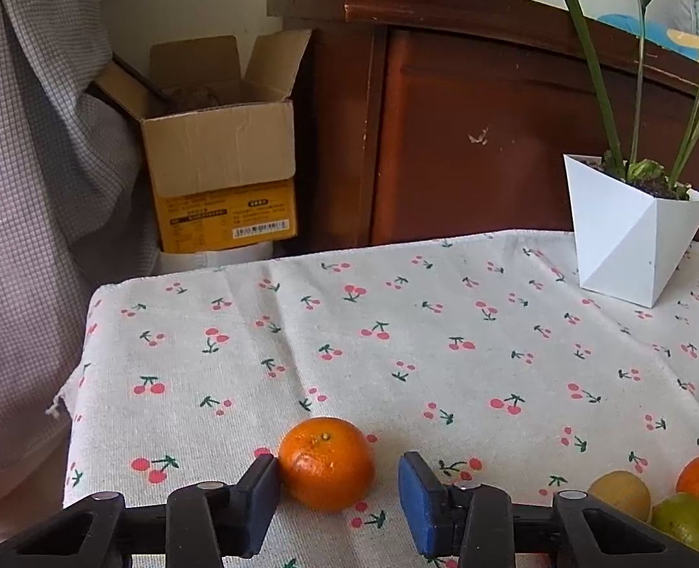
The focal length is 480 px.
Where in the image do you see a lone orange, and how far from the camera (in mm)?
[326, 463], 141 mm

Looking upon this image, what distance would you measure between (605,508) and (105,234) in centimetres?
39.6

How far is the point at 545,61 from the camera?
273mm

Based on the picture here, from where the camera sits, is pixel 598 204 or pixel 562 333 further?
pixel 598 204

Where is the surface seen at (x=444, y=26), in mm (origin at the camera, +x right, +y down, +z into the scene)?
(53, -146, 241)

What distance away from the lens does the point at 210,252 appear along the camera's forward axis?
432mm

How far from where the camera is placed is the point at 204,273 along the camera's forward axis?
0.276 metres

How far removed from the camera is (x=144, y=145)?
14.75 inches

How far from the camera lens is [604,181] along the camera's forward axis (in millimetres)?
271

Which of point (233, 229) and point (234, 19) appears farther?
point (234, 19)

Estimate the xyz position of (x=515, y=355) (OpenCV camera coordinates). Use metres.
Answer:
(0.084, 0.035, 0.233)

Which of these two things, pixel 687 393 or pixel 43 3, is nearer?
pixel 687 393

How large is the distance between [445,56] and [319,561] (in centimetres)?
26.6

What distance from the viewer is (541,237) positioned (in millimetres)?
347

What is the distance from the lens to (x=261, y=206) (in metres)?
0.431

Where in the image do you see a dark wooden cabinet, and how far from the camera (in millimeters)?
(472,135), 296 millimeters

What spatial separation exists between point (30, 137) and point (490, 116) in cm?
29.9

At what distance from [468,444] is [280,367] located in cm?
8.8

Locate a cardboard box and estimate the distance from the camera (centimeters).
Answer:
[218, 154], 37.5 centimeters

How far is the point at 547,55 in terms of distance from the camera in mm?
270
